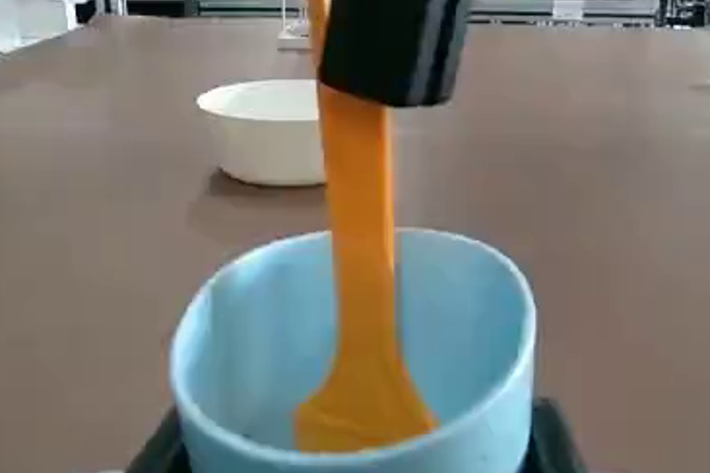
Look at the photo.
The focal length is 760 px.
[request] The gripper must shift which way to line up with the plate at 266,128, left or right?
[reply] left
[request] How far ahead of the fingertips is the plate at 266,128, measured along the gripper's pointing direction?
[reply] 292 millimetres
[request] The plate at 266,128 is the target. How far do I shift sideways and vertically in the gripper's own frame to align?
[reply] left: 82 millimetres, up: 45 millimetres
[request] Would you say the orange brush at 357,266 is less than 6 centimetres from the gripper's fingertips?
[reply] yes
